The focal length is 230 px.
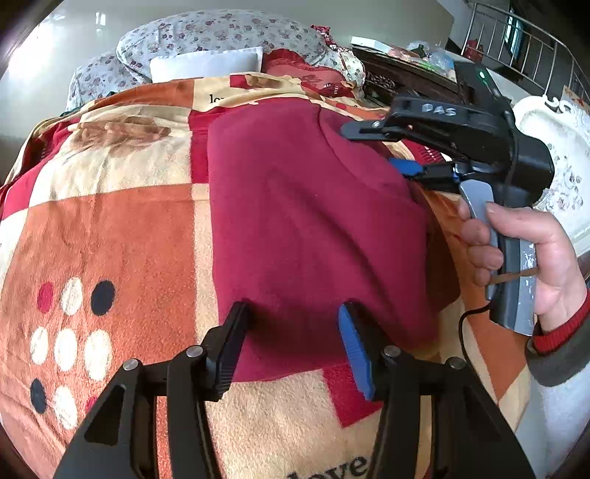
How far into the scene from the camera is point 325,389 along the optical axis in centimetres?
13.0

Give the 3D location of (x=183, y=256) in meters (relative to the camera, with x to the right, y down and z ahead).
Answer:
(-0.092, 0.008, 0.174)

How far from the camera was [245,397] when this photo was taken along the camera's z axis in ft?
0.394

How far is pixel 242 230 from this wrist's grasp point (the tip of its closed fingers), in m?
0.057

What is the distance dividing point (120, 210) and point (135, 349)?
0.456ft

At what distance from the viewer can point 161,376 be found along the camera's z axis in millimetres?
64

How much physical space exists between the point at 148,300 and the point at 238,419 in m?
0.110

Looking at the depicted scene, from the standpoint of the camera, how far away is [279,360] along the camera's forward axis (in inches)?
4.77

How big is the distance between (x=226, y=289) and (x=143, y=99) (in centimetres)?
46.8

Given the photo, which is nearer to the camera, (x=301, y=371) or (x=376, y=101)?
(x=301, y=371)

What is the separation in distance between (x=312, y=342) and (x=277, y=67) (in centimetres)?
92.6

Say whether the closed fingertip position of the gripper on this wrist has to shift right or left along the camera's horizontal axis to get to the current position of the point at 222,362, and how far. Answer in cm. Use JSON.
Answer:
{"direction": "left", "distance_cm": 2.6}

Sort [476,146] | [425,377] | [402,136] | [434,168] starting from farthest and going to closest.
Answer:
[434,168], [402,136], [476,146], [425,377]

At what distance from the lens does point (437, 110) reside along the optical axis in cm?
10.4

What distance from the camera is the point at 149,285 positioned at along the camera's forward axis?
0.154m

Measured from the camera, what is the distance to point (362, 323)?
9.5 cm

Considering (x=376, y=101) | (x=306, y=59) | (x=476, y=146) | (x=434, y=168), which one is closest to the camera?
(x=476, y=146)

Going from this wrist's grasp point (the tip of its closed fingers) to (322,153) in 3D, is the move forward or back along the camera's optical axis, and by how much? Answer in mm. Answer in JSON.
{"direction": "forward", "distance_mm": 37}

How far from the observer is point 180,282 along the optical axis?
0.162 meters

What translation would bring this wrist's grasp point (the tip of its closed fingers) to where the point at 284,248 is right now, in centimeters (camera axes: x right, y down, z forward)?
(-0.6, -3.4, 0.8)

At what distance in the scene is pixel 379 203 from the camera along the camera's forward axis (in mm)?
151

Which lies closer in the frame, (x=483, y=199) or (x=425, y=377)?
(x=425, y=377)

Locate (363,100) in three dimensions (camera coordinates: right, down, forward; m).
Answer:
(0.308, -0.654, 0.817)

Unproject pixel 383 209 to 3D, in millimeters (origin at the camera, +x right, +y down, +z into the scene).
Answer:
(63, -27, 149)

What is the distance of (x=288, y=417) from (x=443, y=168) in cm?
24.1

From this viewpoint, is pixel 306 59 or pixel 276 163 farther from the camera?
pixel 306 59

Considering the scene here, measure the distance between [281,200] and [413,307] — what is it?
0.383 ft
